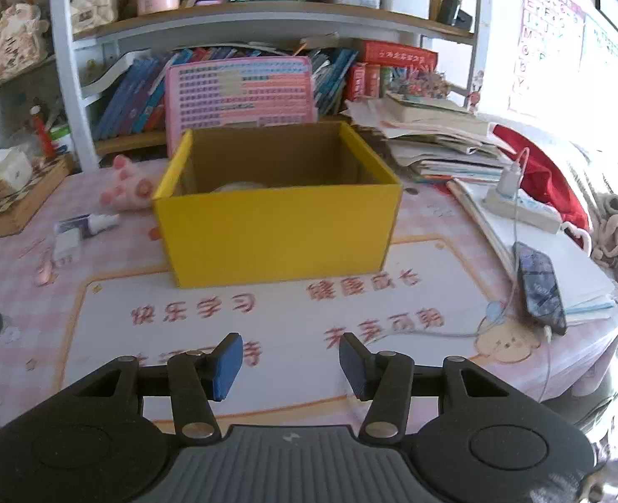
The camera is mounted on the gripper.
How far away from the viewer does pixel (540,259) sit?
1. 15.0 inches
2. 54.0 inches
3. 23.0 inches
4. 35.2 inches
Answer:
1
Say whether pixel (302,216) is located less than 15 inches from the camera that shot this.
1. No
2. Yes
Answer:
2
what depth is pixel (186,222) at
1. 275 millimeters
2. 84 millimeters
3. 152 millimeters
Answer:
1
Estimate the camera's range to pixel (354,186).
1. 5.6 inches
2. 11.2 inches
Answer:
2
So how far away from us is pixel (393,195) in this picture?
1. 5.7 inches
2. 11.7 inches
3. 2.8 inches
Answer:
2
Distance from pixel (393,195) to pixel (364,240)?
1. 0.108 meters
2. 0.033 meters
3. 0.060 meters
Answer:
3
